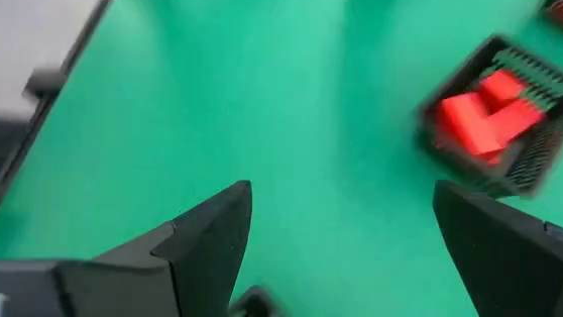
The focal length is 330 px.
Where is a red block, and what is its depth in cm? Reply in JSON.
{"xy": [501, 86], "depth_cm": 32.6}
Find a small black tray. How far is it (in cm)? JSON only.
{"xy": [528, 165], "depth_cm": 28.6}
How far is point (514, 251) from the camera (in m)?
0.069
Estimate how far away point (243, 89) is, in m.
0.358
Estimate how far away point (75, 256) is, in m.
0.259
